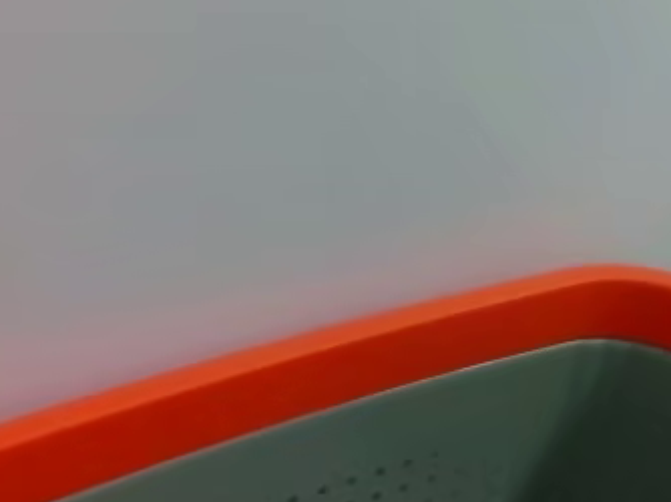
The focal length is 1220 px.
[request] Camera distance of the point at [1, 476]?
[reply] 29.1 cm
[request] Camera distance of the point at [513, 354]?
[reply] 37.2 cm
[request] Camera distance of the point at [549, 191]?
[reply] 37.1 cm
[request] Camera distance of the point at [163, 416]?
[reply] 31.0 cm
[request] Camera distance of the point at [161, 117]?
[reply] 28.3 cm
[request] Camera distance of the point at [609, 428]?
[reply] 39.9 cm
